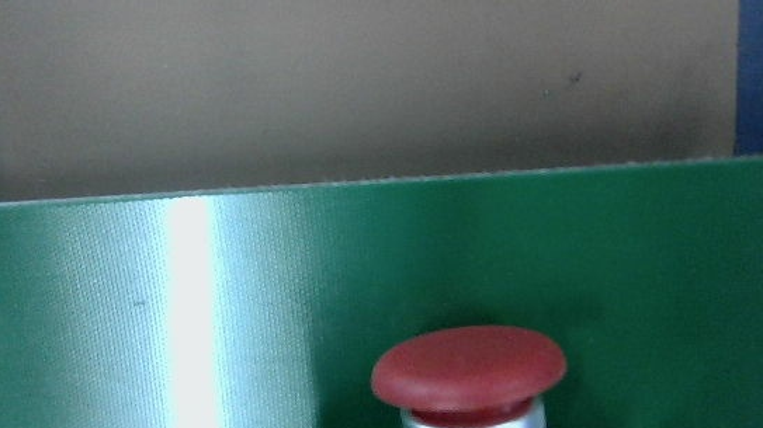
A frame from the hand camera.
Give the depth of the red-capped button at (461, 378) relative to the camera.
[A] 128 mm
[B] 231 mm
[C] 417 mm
A
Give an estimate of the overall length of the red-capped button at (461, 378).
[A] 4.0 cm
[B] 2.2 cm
A
